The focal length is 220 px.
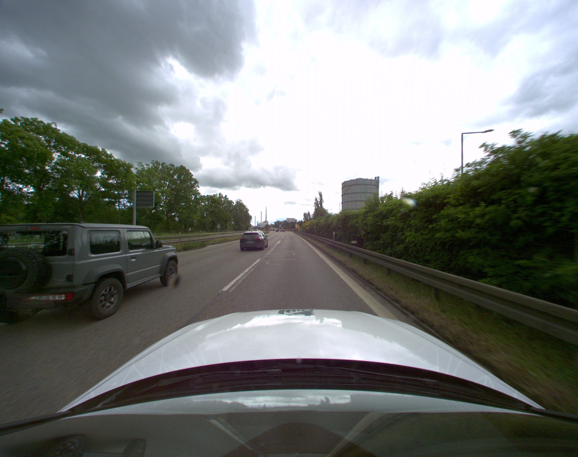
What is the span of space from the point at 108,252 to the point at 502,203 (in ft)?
23.2

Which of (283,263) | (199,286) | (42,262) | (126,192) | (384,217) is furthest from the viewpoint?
(126,192)

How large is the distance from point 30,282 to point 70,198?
40.4 m

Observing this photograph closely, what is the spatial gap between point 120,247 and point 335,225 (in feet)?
46.1

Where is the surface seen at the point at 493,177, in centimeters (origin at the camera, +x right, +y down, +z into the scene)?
(316, -77, 340)

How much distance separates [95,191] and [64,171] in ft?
14.4

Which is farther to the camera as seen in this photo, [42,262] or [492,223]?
[492,223]

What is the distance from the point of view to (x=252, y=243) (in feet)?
48.4

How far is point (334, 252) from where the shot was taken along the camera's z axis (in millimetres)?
12138

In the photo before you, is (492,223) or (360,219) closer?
(492,223)

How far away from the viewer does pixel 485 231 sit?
3712 millimetres

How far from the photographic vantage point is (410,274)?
4.59 m

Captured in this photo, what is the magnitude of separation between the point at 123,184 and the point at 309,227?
110 ft

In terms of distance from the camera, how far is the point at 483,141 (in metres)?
3.57

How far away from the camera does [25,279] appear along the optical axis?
2670 millimetres

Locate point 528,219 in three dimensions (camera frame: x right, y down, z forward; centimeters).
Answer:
(334, -12, 307)

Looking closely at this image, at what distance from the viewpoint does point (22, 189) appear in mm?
23923

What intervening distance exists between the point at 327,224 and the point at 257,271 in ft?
42.1

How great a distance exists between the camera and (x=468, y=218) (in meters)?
3.57

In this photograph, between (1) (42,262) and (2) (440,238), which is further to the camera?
(2) (440,238)

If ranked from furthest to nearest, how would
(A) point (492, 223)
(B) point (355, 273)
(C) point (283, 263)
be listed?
1. (C) point (283, 263)
2. (B) point (355, 273)
3. (A) point (492, 223)

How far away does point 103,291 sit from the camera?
3.83 m

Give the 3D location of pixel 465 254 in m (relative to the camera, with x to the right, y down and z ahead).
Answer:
(3.23, 0.50, 4.06)
